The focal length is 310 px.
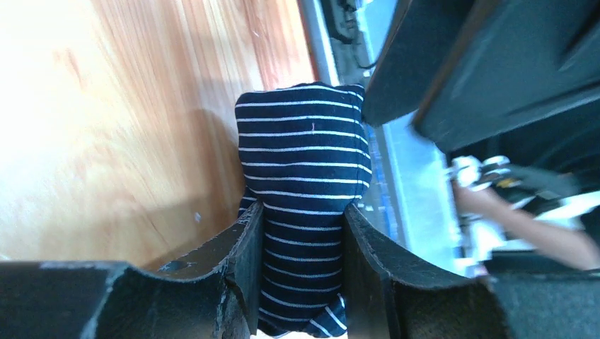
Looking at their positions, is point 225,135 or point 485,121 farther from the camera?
point 225,135

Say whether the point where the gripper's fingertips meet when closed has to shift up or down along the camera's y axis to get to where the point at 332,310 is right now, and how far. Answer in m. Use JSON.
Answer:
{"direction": "down", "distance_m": 0.038}

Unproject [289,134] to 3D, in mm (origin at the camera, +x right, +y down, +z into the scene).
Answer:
(-7, -15, 122)

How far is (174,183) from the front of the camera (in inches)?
4.72

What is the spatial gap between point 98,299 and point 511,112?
0.290ft

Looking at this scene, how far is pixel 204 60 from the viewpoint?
14.3 cm

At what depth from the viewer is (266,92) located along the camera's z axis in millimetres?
125

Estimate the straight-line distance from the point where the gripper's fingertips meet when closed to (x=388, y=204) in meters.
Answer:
0.213

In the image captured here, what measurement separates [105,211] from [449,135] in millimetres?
105

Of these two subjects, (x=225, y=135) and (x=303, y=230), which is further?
(x=225, y=135)

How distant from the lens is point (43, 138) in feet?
0.283

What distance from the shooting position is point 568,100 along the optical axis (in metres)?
0.074

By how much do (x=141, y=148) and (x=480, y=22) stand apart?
11.1cm

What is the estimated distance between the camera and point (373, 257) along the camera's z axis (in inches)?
3.27

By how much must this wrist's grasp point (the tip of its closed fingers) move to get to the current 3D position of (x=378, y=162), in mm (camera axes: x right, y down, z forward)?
(81, -28, 185)

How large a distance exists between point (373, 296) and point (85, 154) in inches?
3.72

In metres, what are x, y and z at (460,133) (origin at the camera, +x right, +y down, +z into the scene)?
(0.038, -0.010, 0.076)

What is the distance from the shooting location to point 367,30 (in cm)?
34.5

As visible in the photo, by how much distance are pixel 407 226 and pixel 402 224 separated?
25mm

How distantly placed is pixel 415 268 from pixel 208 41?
0.136m

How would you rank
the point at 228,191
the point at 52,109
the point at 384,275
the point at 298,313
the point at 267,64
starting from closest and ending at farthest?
1. the point at 384,275
2. the point at 52,109
3. the point at 298,313
4. the point at 228,191
5. the point at 267,64

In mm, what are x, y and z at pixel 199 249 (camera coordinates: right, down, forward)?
(-31, 22, 88)

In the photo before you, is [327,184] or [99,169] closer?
[99,169]

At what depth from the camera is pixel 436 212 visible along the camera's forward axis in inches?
23.18

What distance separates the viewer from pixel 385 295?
62 mm

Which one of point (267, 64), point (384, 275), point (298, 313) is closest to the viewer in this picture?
point (384, 275)

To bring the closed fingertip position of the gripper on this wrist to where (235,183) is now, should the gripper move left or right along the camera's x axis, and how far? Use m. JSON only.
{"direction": "left", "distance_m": 0.033}
